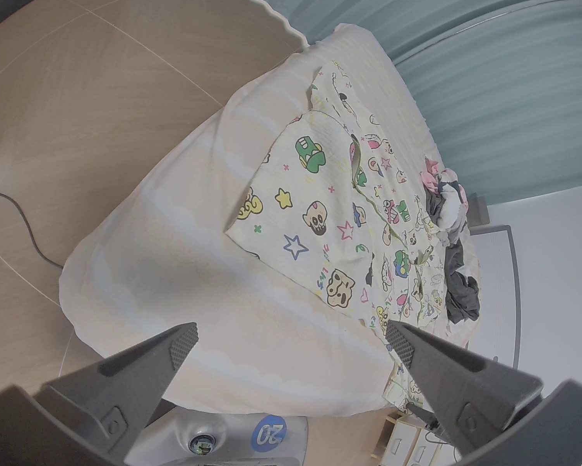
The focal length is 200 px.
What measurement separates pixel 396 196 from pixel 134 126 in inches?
28.74

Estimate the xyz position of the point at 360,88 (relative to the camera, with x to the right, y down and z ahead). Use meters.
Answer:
(0.180, -0.373, 0.432)

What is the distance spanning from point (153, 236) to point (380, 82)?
821 millimetres

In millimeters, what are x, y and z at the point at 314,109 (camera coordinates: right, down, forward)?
(35, -185, 270)

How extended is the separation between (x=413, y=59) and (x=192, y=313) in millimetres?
1645

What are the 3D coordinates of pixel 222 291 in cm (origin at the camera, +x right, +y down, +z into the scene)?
(-5.6, 4.9, 15.7)

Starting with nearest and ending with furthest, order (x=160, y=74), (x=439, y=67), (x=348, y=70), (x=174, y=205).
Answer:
(x=174, y=205)
(x=348, y=70)
(x=160, y=74)
(x=439, y=67)

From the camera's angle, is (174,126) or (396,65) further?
(396,65)

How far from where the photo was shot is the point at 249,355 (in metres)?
0.159

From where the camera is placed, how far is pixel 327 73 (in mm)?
324

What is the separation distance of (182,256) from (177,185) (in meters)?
0.064

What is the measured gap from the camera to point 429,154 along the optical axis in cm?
82.3

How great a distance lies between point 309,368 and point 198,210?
0.649 ft

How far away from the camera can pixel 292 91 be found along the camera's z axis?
0.265m

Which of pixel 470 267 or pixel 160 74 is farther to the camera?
pixel 470 267

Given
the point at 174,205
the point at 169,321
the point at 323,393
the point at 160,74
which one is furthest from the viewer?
the point at 160,74

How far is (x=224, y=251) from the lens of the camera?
0.164m

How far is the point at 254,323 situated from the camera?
0.167 m

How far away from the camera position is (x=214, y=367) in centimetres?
14.3

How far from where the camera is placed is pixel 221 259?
0.161 metres

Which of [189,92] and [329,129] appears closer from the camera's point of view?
[329,129]

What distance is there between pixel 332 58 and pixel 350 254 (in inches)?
18.31

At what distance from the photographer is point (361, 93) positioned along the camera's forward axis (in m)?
0.427
